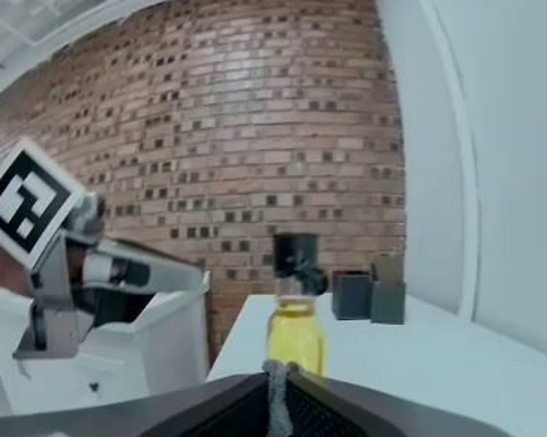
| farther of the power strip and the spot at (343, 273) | not in frame |
| the spot at (463, 207)-to-spot at (215, 139) depth gap (meters) | 0.43 |
| the spot at (260, 295) distance to camera (meters) | 0.77 |
| pixel of the narrow rough grey strip | (277, 434) |
